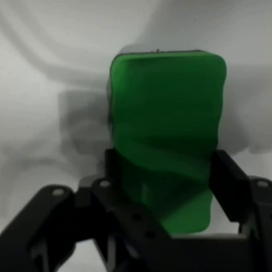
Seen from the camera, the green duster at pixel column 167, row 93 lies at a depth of 0.149 m.
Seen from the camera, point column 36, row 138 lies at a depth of 0.164 m.
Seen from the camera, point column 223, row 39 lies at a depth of 0.159 m.
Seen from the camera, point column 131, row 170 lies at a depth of 0.159 m.
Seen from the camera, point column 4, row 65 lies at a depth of 0.148 m.
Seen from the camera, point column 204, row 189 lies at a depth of 0.171 m.
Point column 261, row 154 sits 0.187 m from the camera.
